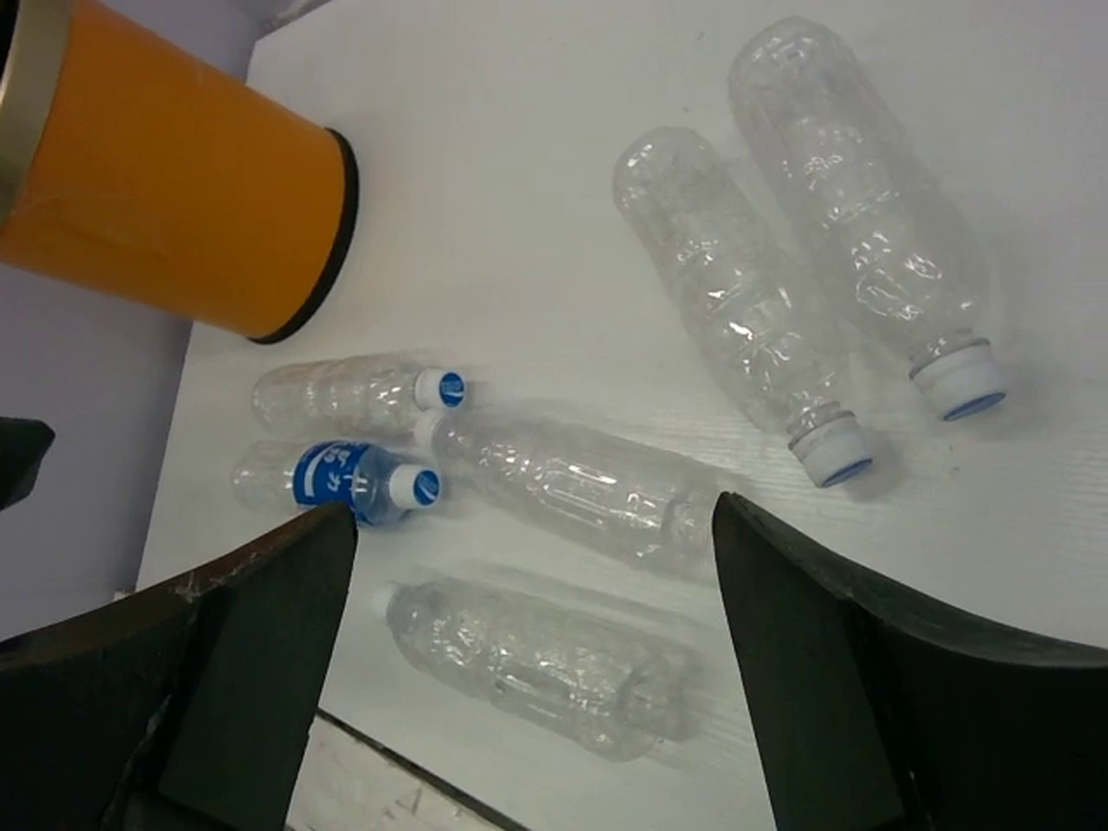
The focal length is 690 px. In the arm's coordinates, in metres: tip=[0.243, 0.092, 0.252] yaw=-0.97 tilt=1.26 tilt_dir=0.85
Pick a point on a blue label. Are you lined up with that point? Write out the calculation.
Blue label: at (324, 475)
Spot straight below the gripper: (846, 571)
Offset right in the picture: about -0.329 m
Offset up in the picture: about 0.084 m
Picture right, in the arm's axes = (cos(yaw), sin(yaw)) = (cos(-0.97), sin(-0.97)) = (0.565, -0.825)
Picture up, in the arm's axes = (-sin(yaw), cos(yaw)) = (0.825, 0.565)
Move = offset right * picture right + offset up * picture up = -0.329 * (0.565, -0.825) + 0.084 * (0.825, 0.565) = (-0.117, 0.319) m
Target = tip + move = (0.243, 0.092) + (-0.117, 0.319) = (0.126, 0.411) m
Distance to move = sqrt((-0.117)^2 + 0.319^2) = 0.340 m
Lined up (within 0.02 m)? 0.340 >= 0.02, so no
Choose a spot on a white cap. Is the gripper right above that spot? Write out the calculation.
White cap: at (959, 381)
Spot straight below the gripper: (846, 571)
Offset right in the picture: about 0.065 m
Offset up in the picture: about 0.070 m
Picture right, in the arm's axes = (cos(yaw), sin(yaw)) = (cos(-0.97), sin(-0.97)) = (0.565, -0.825)
Picture up, in the arm's axes = (-sin(yaw), cos(yaw)) = (0.825, 0.565)
Move = offset right * picture right + offset up * picture up = 0.065 * (0.565, -0.825) + 0.070 * (0.825, 0.565) = (0.094, -0.014) m
Target = tip + move = (0.243, 0.092) + (0.094, -0.014) = (0.337, 0.078) m
Distance to move = sqrt(0.094^2 + (-0.014)^2) = 0.095 m
Lined up (within 0.02 m)? 0.095 >= 0.02, so no
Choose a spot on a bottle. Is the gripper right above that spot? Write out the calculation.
Bottle: at (894, 246)
Spot straight below the gripper: (846, 571)
Offset right in the picture: about 0.051 m
Offset up in the picture: about 0.133 m
Picture right, in the arm's axes = (cos(yaw), sin(yaw)) = (cos(-0.97), sin(-0.97)) = (0.565, -0.825)
Picture up, in the arm's axes = (-sin(yaw), cos(yaw)) = (0.825, 0.565)
Move = offset right * picture right + offset up * picture up = 0.051 * (0.565, -0.825) + 0.133 * (0.825, 0.565) = (0.139, 0.033) m
Target = tip + move = (0.243, 0.092) + (0.139, 0.033) = (0.382, 0.125) m
Distance to move = sqrt(0.139^2 + 0.033^2) = 0.143 m
Lined up (within 0.02 m)? 0.143 >= 0.02, so no
